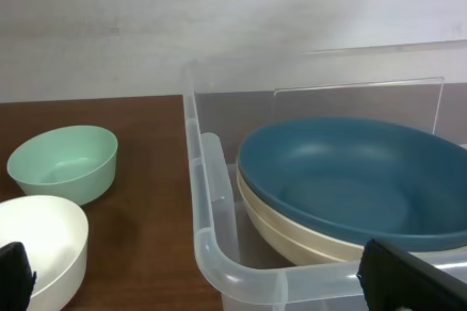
Q1. Would cropping away the left half of this picture keep the mint green bowl seen at column 62, row 164 in view?
A1. no

Q2. Gust hitting the white bowl seen at column 41, row 221 on its centre-facing side: would it move left or right in the photo?
A2. left

